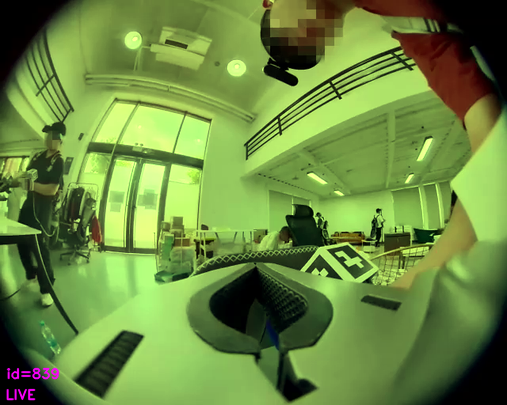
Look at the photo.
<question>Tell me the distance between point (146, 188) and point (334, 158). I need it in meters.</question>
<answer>Roughly 5.0 metres</answer>
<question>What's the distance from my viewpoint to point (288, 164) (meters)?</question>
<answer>Roughly 3.4 metres</answer>
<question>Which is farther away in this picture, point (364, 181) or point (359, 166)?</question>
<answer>Point (364, 181)</answer>
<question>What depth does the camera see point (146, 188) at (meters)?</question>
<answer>Roughly 2.4 metres</answer>
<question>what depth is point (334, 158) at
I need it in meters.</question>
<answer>Roughly 2.8 metres</answer>
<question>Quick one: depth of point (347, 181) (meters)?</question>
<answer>Roughly 4.2 metres</answer>
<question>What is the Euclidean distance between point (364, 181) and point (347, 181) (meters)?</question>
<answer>Roughly 0.8 metres</answer>
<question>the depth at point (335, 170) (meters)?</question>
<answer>Roughly 3.4 metres</answer>
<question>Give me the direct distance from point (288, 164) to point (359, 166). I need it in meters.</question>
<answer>Roughly 2.3 metres</answer>
